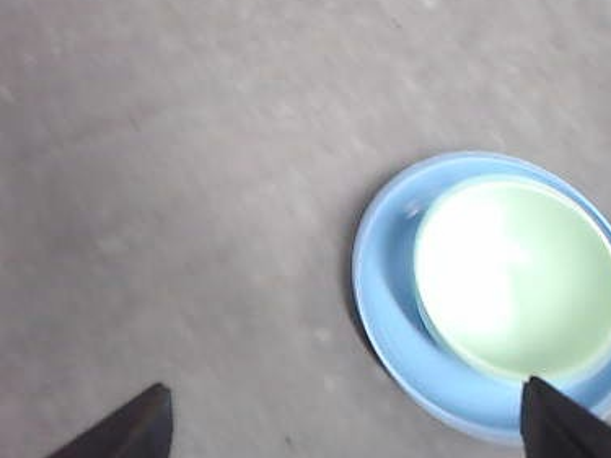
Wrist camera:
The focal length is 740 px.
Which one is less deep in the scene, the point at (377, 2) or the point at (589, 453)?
the point at (589, 453)
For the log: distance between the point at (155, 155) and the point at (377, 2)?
about 22.8 cm
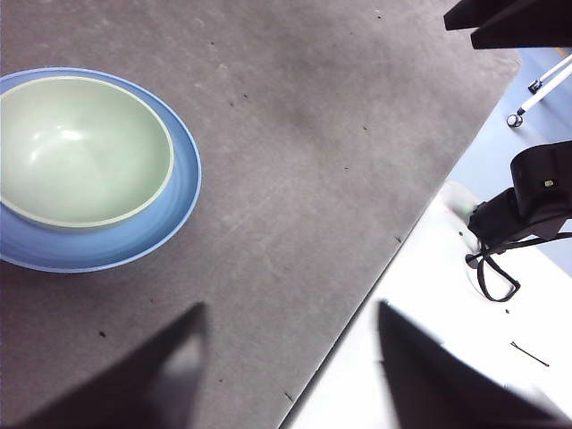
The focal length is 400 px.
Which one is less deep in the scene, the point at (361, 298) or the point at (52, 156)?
the point at (52, 156)
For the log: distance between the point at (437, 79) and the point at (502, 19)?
about 41.9 cm
